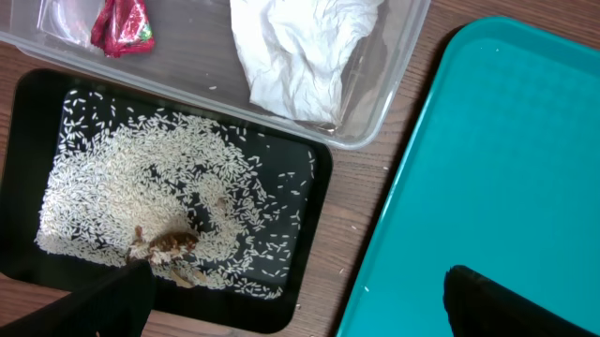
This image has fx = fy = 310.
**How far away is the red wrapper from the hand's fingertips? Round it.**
around 0.27 m

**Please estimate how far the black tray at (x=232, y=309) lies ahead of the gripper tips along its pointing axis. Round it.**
around 0.15 m

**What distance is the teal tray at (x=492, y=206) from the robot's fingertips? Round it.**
around 0.29 m

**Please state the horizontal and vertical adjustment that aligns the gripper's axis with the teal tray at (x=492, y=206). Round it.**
right: 0.20 m / down: 0.10 m

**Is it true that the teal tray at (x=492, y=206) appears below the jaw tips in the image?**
no

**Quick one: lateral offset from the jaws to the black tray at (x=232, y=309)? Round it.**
left: 0.07 m

